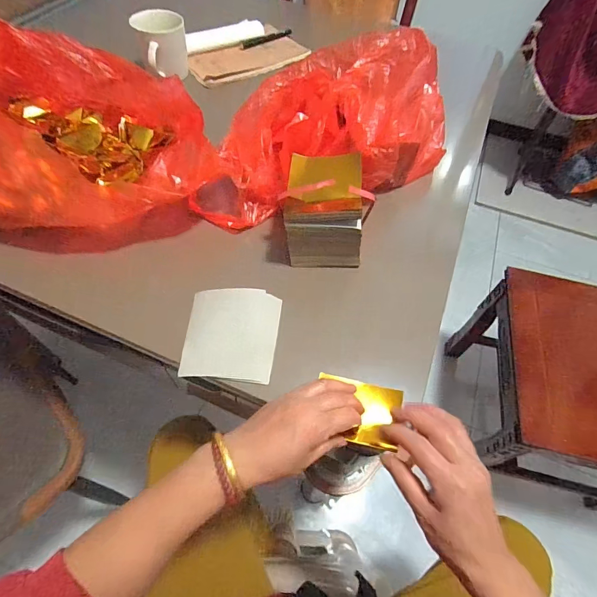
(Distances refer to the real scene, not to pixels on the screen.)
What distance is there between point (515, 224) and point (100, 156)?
211.8 centimetres

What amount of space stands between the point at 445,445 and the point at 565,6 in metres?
1.88

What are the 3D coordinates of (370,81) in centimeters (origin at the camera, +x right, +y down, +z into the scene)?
(9.9, -29.8, 49.9)

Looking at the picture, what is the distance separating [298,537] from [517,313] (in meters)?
0.98

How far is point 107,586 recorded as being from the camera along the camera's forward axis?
26.3 cm

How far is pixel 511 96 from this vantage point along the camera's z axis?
5.815 feet

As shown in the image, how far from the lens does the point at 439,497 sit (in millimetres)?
280

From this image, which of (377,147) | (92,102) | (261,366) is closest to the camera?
(261,366)

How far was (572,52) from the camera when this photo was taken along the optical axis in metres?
1.43

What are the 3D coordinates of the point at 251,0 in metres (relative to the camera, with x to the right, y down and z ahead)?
(-0.277, -1.734, 2.119)

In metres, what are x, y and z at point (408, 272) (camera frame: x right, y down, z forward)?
(0.510, -0.119, 1.680)

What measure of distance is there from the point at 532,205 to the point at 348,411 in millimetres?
2106

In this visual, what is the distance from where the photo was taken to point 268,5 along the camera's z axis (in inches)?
82.53

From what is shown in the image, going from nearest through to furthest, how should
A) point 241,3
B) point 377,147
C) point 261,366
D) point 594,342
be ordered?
point 261,366 < point 377,147 < point 594,342 < point 241,3

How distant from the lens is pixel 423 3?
177.2 centimetres

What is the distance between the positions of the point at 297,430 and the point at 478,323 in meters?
1.01

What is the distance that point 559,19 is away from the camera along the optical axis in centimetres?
140.4

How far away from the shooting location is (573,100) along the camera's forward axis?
1.56m

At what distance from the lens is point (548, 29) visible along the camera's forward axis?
1464 millimetres

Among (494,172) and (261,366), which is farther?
(494,172)

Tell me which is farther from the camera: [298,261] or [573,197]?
[573,197]

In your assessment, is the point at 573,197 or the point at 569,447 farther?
the point at 573,197

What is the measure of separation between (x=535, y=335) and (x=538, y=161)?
1117mm
